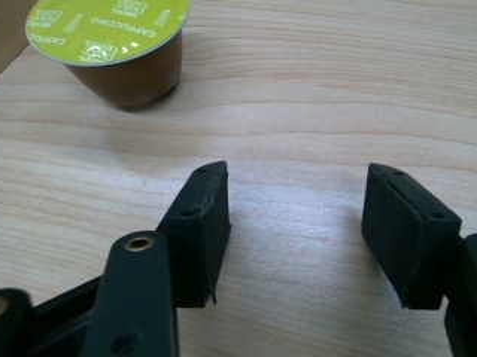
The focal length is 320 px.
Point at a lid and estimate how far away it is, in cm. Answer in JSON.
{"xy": [85, 33], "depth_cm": 10.2}
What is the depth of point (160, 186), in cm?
11.6
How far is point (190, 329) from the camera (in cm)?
9.3
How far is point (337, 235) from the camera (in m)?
0.108
